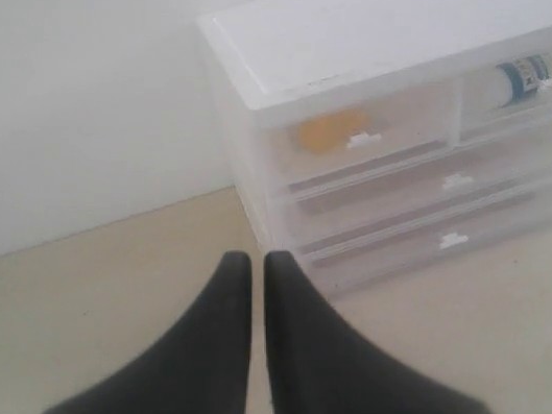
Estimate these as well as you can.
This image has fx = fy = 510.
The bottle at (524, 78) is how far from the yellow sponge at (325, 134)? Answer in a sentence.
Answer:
The distance separating the yellow sponge at (325, 134) and the bottle at (524, 78) is roughly 18.5 cm.
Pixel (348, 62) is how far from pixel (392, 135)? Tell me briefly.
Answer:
The distance separating pixel (392, 135) and pixel (348, 62) is roughly 7.5 cm.
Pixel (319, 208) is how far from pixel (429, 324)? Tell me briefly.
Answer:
The distance separating pixel (429, 324) and pixel (319, 208) is roughly 15.0 cm.
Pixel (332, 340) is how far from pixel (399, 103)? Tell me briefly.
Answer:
The distance separating pixel (399, 103) and pixel (332, 340) is roughly 37.5 cm.
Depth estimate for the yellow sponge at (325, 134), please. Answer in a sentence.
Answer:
Relative to the camera, the yellow sponge at (325, 134) sits at a depth of 42.4 cm.
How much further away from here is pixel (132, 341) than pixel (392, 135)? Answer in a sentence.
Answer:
The offset in depth of pixel (132, 341) relative to pixel (392, 135) is 9.6 cm.
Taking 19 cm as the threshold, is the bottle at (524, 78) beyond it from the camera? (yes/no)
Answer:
Yes.
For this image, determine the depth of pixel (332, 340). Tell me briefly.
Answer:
From the lens, pixel (332, 340) is about 7.7 cm away.
